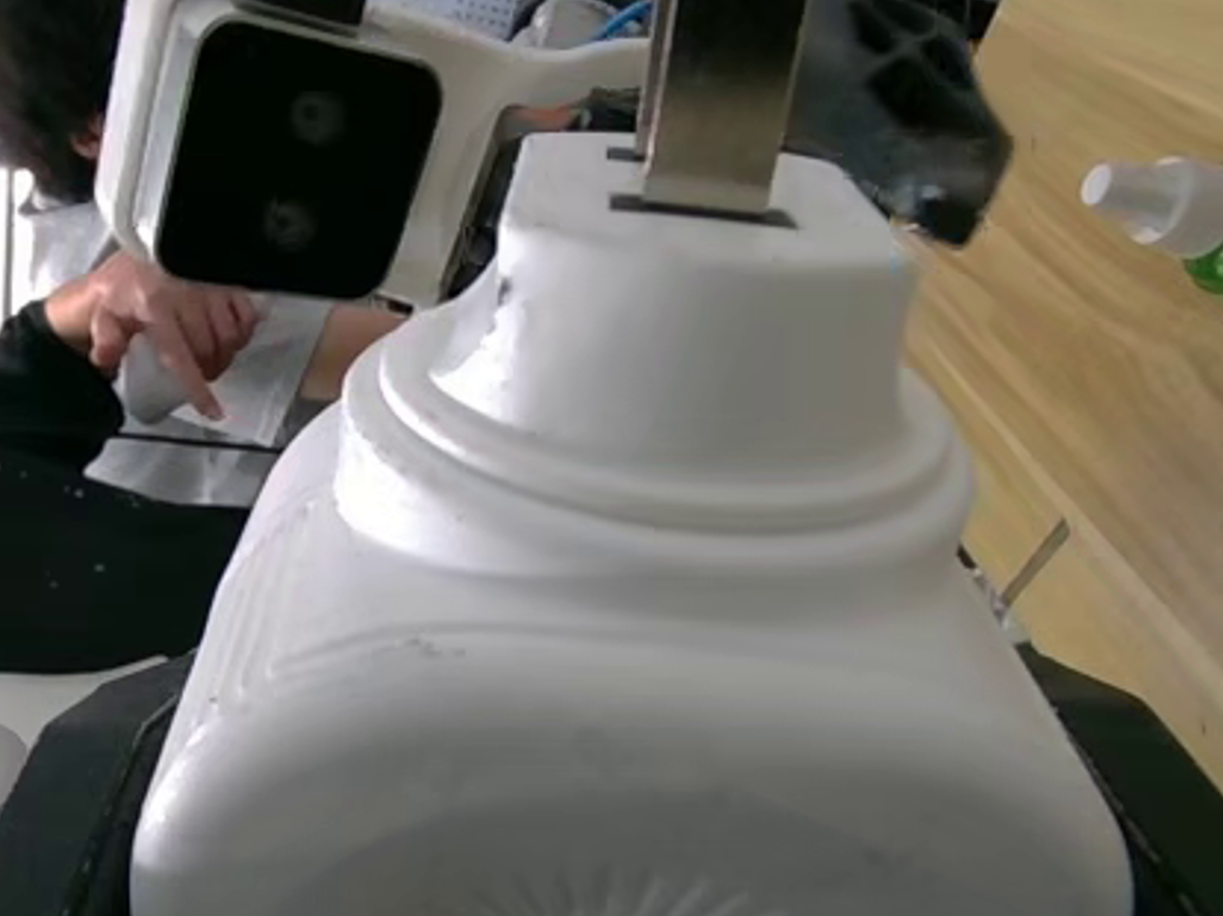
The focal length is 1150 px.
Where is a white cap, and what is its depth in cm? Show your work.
Location: (1177, 204)
Opposite edges: (1147, 242), (1174, 161)
Size in pixels = √((1174 − 1147)² + (242 − 161)²) = 85 px
Actual size ≈ 2.5 cm
Depth = focal length × actual size / size in pixels = 1150 × 2.5 / 85 = 33.8 cm
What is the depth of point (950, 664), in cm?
6.2
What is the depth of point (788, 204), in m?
0.07
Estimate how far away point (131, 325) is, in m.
0.79
